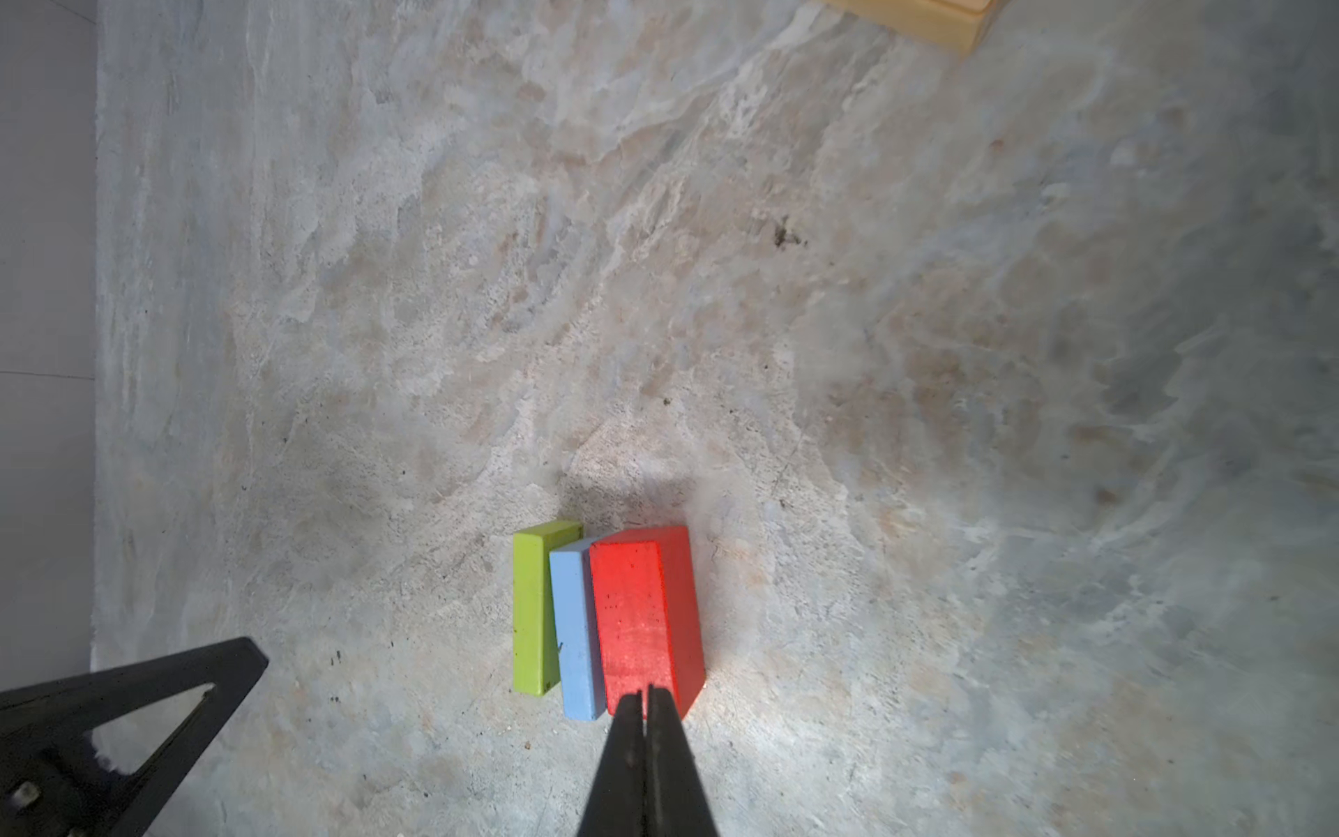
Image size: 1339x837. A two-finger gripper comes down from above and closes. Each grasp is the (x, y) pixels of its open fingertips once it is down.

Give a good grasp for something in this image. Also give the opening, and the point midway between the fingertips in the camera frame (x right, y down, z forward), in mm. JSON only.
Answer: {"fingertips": [[626, 718], [627, 504]], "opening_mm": 83, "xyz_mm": [-8, 62, 193]}

